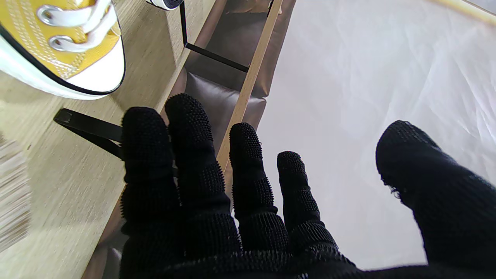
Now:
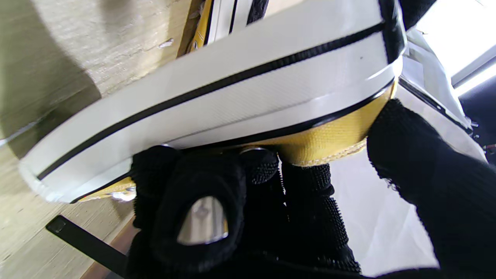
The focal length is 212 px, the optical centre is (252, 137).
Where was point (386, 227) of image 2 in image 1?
[403, 98]
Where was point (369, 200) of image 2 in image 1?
[385, 75]
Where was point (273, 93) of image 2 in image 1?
out of view
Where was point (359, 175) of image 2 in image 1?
[373, 51]
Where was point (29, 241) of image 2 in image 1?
[44, 135]
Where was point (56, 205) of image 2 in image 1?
[51, 96]
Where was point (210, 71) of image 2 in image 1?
out of view
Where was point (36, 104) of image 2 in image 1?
out of view
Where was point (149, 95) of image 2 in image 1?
out of view
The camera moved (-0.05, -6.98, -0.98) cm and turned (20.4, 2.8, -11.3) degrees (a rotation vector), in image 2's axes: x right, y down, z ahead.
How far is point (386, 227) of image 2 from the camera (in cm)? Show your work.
Same point in image 1: (403, 98)
Lens distortion: small
Corrected for the turn = (403, 98) rotated by (-20.4, -2.8, 11.3) degrees = (388, 203)
Disparity in y = 203 - 227 = -24 px
Pixels from centre = 203 - 137 = 66 px
Depth = (focal length · move down - pixels from centre · move ahead) / disparity = (212 · (-6.98) - 66 · (-0.98)) / (-24) = (-1479.76 - (-64.68)) / (-24) = -1415.08 / (-24) = 59.0 cm
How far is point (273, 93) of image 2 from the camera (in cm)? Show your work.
Same point in image 1: out of view, so can't triangulate
Depth by eye ≈ 6.3 cm
